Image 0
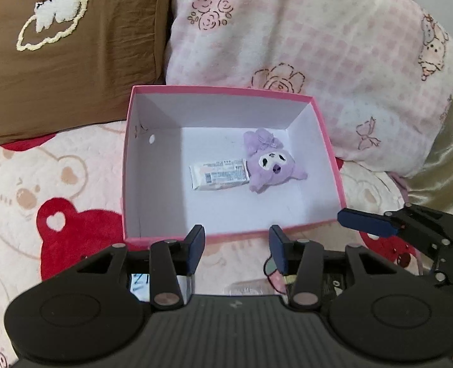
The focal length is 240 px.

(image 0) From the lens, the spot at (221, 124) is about 406mm away.
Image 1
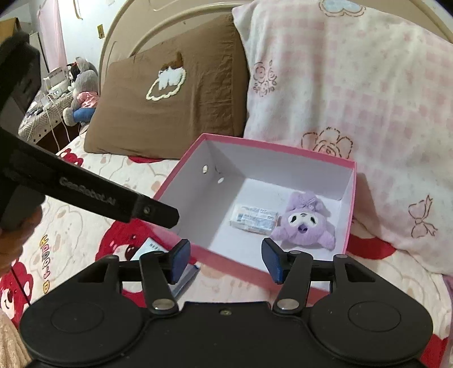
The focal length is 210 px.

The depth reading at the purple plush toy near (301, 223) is 316mm.
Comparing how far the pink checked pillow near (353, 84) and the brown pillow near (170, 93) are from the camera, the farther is the brown pillow.
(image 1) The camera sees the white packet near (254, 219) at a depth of 356mm.
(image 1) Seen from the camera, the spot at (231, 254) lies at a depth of 352mm.
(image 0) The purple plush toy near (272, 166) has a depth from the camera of 371mm.
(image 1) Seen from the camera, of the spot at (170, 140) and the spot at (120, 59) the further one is the spot at (120, 59).
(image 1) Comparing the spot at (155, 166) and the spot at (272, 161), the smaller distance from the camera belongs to the spot at (272, 161).
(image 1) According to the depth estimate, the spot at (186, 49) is 398mm from the camera.
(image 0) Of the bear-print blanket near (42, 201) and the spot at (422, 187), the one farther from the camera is the spot at (422, 187).
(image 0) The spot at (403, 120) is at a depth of 377mm.
